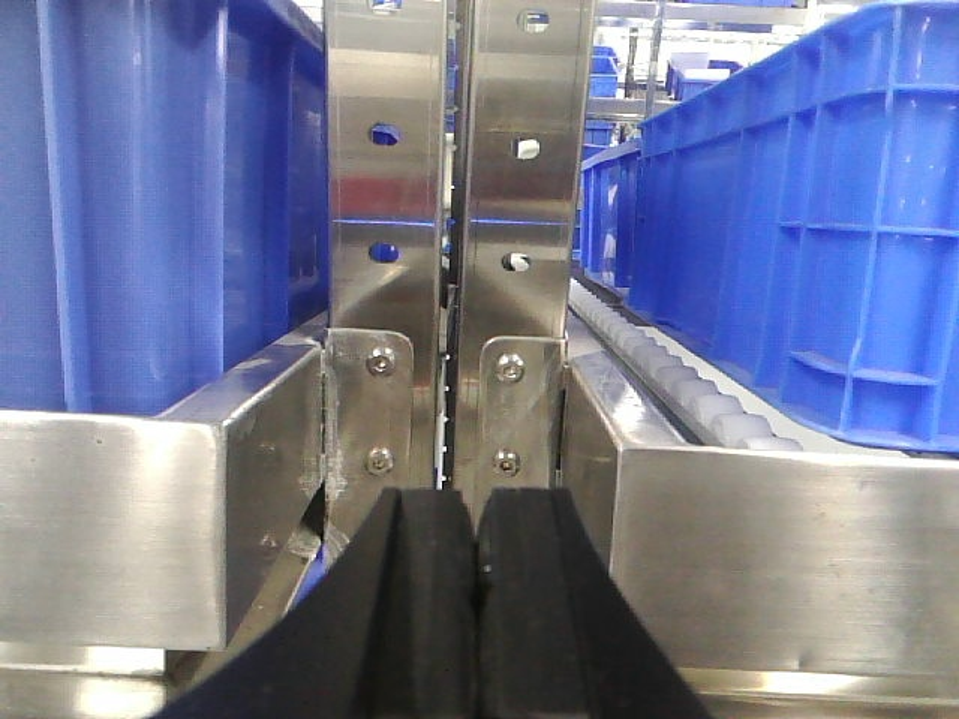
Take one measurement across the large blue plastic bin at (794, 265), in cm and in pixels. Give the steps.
Physical size: about 16.7 cm
Edge pixels: (794, 44), (794, 415)
Size in the image = 415 - 44 = 371 px
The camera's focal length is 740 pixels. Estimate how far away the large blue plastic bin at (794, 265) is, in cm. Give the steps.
Distance from the camera = focal length * physical size / size in the image = 740 * 16.7 / 371 = 33.3 cm
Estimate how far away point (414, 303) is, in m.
0.31
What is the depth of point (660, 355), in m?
0.47
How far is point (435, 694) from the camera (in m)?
0.07
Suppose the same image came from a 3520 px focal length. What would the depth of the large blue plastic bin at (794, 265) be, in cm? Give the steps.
Distance from the camera = focal length * physical size / size in the image = 3520 * 16.7 / 371 = 158.4 cm
